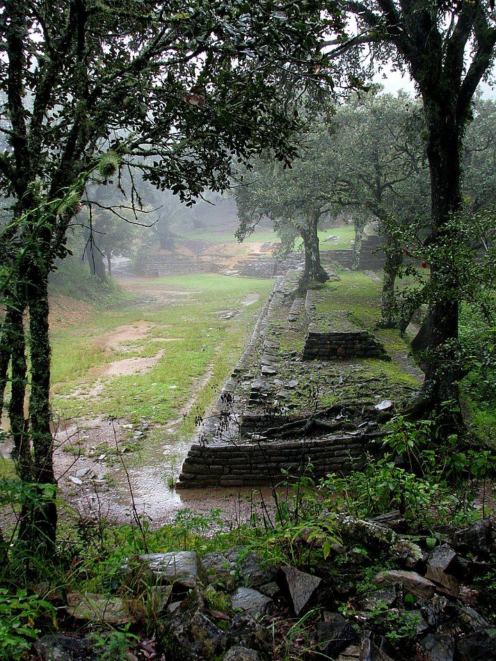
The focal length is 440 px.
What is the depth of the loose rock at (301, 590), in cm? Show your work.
Edge pixels: (284, 565), (299, 615)
Physical size ≈ 30.3 cm
Apparent size = √((299 − 284)² + (615 − 565)²) = 52 px
Depth = focal length × physical size ÷ apparent size = 440 × 30.3 ÷ 52 = 256.4 cm
